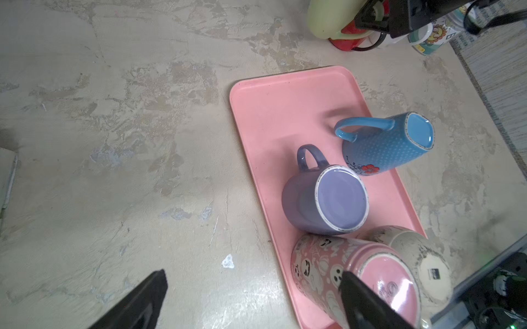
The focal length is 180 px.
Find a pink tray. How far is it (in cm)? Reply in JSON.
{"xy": [288, 108], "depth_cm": 33.7}
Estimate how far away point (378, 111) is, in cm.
39.1
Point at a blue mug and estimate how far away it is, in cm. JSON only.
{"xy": [394, 139], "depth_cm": 25.6}
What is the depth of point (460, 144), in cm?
42.4
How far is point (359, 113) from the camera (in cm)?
37.4
